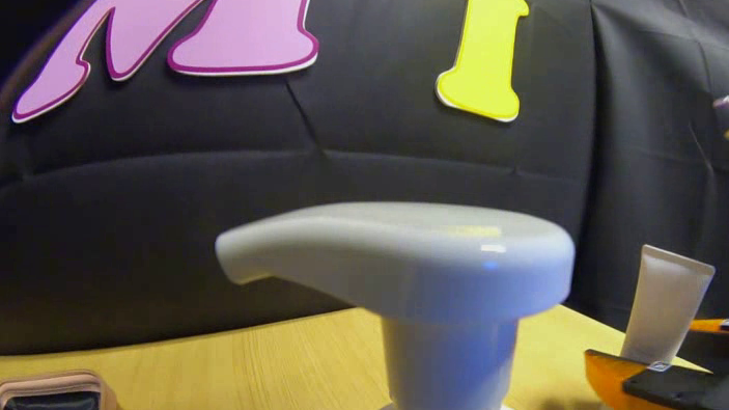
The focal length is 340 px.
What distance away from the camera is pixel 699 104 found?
1.355 feet

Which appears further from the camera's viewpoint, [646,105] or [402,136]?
[646,105]

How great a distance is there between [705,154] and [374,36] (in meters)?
0.681

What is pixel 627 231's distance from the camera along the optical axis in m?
0.539

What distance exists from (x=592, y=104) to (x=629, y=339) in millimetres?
588

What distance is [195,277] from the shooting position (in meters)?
0.341

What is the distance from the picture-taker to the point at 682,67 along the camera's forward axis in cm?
42.7

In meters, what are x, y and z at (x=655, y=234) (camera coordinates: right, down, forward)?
(0.593, 0.035, 0.493)

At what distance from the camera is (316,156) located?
0.358 meters

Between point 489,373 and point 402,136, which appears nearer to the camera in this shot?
point 489,373

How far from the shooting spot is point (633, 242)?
1.734 feet

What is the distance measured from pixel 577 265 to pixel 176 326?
0.766 meters

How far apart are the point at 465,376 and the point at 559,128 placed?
59.9 cm

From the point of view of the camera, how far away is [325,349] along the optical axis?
1.138 feet

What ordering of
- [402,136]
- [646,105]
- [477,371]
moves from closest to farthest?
[477,371]
[402,136]
[646,105]

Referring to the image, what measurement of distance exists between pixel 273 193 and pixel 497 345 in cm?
32.4

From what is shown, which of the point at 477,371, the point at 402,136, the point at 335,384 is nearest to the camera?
the point at 477,371

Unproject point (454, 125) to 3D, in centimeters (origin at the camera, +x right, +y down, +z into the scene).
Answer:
(11.4, -12.5, 42.6)

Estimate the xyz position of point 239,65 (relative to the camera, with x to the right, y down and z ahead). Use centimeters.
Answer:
(-13.8, -16.8, 30.4)

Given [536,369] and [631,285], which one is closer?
[536,369]

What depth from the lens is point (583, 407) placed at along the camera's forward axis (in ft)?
0.684

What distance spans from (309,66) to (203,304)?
1.052 feet

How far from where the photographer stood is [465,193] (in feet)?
1.485
